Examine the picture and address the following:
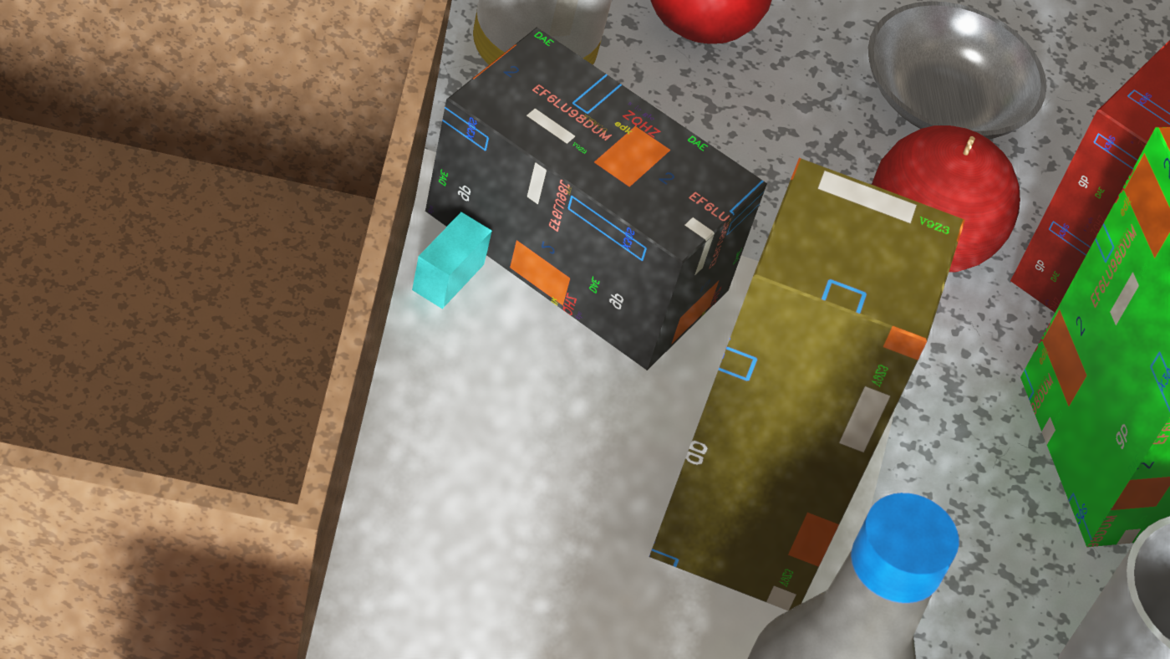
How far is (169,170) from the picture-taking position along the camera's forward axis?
1.06 m

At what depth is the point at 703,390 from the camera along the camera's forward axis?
1.04 meters

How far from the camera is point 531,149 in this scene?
3.293 feet

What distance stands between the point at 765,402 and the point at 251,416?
23.4cm

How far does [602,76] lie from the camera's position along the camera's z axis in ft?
3.41

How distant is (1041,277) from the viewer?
1100 mm

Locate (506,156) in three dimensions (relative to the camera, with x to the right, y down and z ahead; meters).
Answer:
(-0.034, -0.075, 1.011)

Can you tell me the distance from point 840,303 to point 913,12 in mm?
397

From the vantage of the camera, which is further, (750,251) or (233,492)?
(750,251)

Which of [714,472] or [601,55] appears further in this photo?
[601,55]

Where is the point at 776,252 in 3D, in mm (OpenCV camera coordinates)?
(69, -28, 839)

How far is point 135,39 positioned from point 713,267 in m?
0.27

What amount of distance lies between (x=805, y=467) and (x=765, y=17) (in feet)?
1.21

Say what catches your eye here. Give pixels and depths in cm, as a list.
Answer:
- box [806, 383]: 86.4 cm
- block [451, 260]: 102.7 cm

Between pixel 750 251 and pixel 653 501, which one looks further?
pixel 750 251

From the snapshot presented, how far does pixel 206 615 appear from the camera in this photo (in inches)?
31.72

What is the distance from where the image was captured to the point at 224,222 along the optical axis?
104.4 cm

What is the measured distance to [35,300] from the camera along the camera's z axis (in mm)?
999
